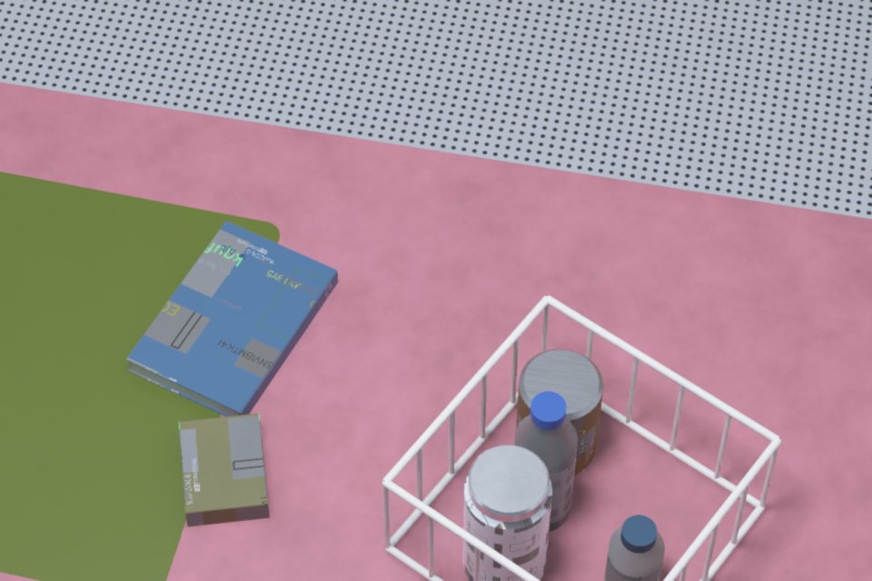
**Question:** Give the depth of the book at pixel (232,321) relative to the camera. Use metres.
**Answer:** 2.12 meters

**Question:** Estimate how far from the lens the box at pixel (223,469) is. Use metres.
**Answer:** 2.02 meters

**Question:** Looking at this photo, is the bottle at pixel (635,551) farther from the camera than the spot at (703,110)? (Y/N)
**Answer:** N

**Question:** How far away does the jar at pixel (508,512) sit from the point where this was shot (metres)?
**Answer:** 1.86 meters

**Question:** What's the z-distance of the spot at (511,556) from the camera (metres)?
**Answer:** 1.91 meters

